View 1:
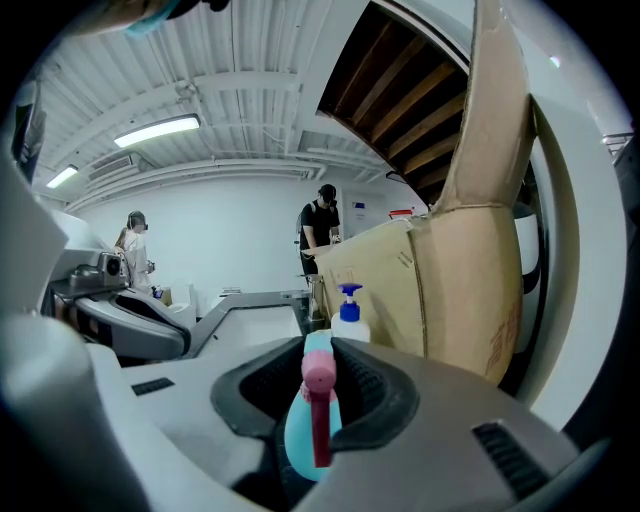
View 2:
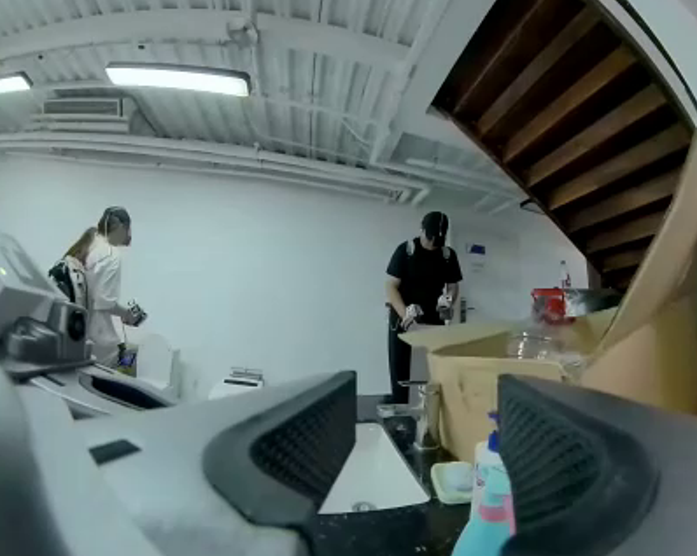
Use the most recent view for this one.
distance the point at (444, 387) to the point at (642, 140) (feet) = 6.0
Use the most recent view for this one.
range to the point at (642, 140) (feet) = 2.6
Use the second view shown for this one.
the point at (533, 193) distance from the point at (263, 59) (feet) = 7.6
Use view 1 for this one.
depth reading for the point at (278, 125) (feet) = 4.7
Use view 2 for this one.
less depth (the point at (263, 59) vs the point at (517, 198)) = point at (263, 59)
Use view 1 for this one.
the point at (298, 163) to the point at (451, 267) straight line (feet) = 8.3
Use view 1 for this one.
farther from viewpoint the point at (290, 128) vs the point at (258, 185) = point at (258, 185)
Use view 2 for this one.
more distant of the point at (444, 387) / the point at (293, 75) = point at (293, 75)
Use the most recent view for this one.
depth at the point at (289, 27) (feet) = 4.1
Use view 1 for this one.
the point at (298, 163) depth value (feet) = 6.9
